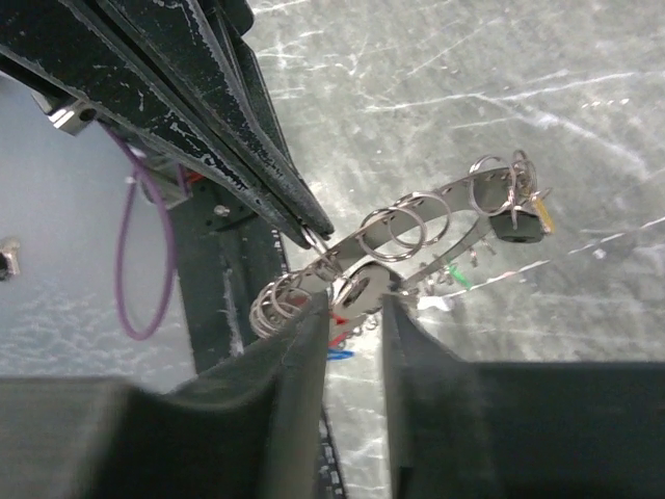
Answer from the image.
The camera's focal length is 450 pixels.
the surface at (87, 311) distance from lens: 52 centimetres
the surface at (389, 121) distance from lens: 42 centimetres
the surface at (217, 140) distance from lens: 13 centimetres
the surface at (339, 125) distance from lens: 44 centimetres
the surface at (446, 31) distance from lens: 42 centimetres
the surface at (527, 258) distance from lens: 35 centimetres
